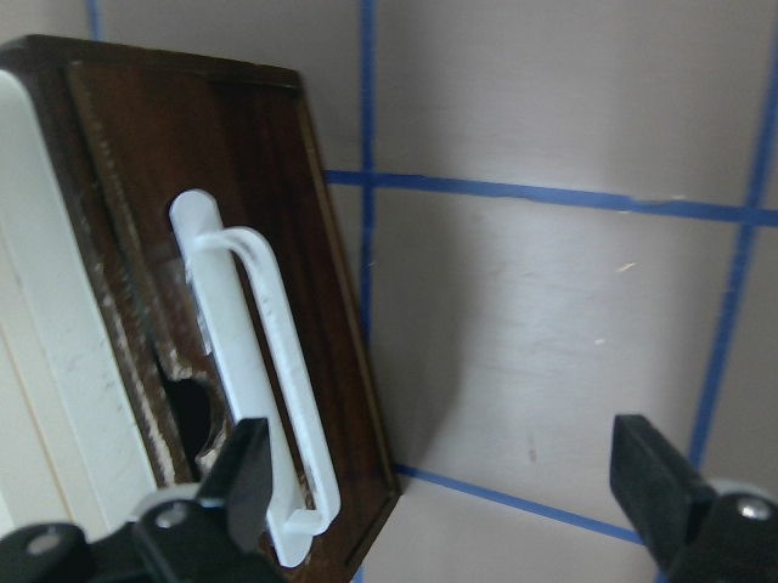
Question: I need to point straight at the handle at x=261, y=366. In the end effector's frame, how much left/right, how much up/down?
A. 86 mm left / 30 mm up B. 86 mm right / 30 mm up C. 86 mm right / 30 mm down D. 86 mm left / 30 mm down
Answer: D

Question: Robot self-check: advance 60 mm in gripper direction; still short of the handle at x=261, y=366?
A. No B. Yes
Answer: B

